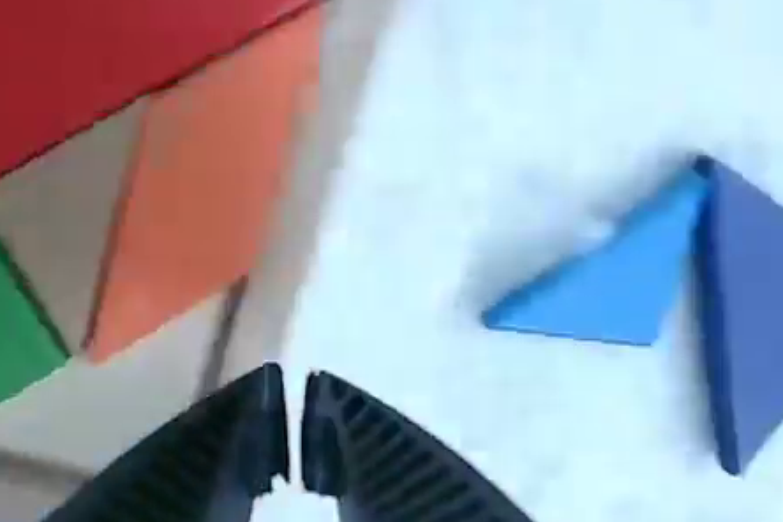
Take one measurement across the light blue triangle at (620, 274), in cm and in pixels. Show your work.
Actual size: about 2.0 cm
Edge pixels: (598, 244), (659, 328)
Apparent size = sqrt((659 - 598)^2 + (328 - 244)^2) = 104 px
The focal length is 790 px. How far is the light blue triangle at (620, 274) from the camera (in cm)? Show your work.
Depth = focal length * actual size / apparent size = 790 * 2.0 / 104 = 15.2 cm
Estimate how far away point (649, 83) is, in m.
0.146
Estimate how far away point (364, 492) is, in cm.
10.1
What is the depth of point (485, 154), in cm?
14.7
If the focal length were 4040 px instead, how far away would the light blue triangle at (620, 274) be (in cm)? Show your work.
Depth = focal length * actual size / apparent size = 4040 * 2.0 / 104 = 77.7 cm
